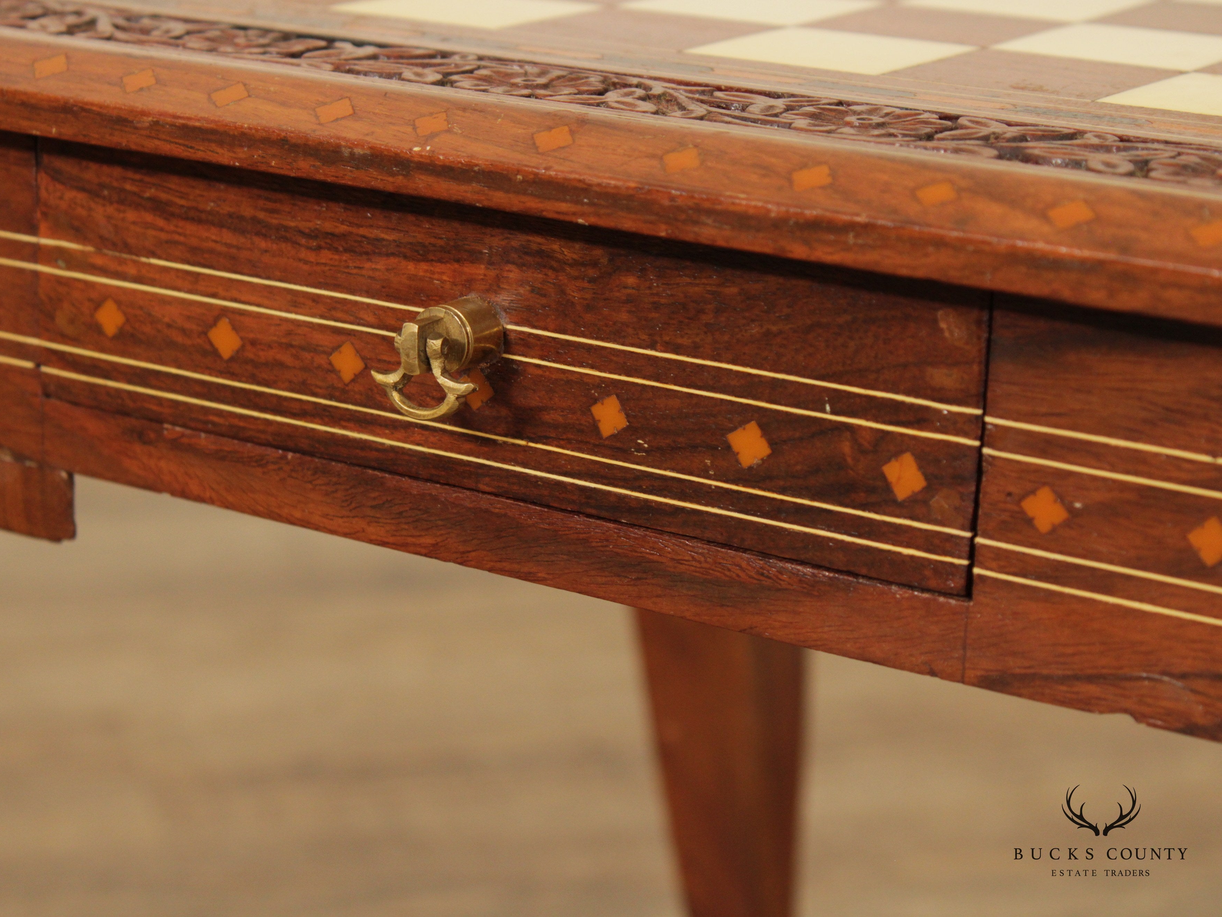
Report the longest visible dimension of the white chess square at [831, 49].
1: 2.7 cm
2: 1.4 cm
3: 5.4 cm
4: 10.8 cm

3

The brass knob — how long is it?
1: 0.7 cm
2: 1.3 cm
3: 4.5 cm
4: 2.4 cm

4

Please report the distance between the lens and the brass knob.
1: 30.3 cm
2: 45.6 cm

2

